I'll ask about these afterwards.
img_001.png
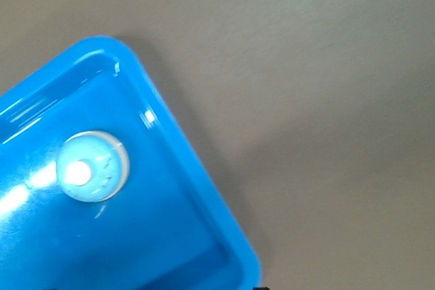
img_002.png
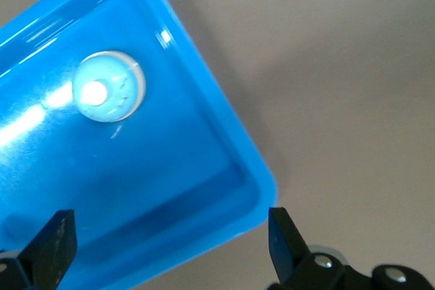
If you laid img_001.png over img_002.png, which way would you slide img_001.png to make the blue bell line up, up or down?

Up.

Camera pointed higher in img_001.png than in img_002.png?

Yes.

